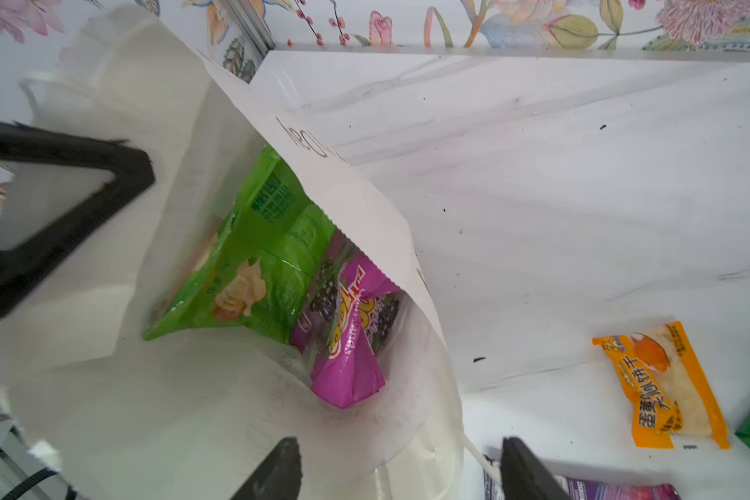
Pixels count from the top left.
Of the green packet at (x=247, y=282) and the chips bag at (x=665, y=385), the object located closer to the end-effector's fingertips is the green packet.
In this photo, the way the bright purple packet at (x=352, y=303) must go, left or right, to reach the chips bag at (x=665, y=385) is right.
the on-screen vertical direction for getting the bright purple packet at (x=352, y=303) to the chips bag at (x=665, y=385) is down
